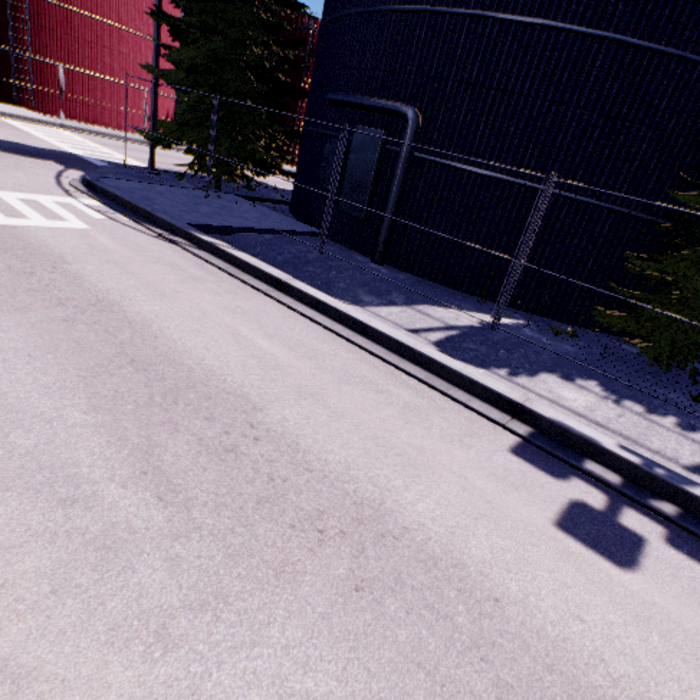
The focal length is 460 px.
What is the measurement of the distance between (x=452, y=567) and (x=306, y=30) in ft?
158

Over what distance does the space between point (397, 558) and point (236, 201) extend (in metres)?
14.3

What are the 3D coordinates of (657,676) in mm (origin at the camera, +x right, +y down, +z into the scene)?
(2182, 2314, 3045)

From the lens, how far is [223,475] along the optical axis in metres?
3.96

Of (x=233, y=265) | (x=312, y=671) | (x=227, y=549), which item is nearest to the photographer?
(x=312, y=671)

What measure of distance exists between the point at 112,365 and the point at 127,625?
324cm

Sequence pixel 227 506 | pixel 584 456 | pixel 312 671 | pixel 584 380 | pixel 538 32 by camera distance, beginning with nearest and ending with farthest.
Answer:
pixel 312 671, pixel 227 506, pixel 584 456, pixel 584 380, pixel 538 32

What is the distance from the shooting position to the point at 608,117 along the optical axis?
10510 mm

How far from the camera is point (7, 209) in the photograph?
9854 mm

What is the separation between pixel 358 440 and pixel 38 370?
3.37 meters

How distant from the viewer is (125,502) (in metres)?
3.45

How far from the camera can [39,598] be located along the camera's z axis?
8.67 feet

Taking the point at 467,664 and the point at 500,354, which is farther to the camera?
the point at 500,354

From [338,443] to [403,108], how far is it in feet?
33.2

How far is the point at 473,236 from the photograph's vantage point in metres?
12.1

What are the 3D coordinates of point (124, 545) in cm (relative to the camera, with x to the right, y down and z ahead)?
(-154, 134, 310)

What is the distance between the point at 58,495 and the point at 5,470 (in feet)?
1.60

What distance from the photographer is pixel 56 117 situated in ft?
103

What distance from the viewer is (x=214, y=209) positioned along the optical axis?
14.1 m

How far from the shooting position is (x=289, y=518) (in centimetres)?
367

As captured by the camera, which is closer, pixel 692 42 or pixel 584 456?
pixel 584 456

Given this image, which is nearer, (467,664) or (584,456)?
(467,664)

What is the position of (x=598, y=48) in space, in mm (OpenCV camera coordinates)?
(5347, -6425, 10180)
